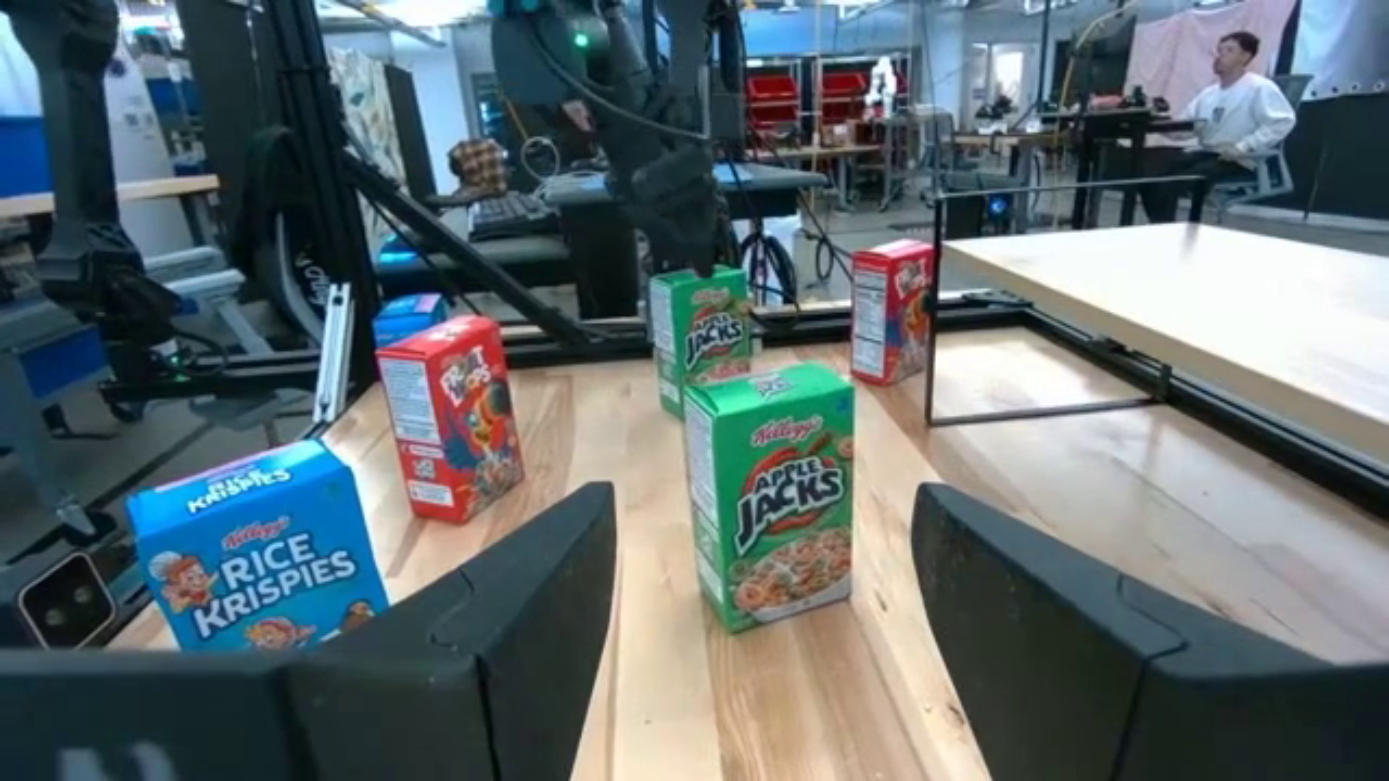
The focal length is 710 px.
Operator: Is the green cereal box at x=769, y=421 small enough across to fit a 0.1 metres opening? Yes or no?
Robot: Yes
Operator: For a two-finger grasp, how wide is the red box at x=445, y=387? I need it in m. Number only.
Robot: 0.08
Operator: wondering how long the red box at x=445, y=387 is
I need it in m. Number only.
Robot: 0.13
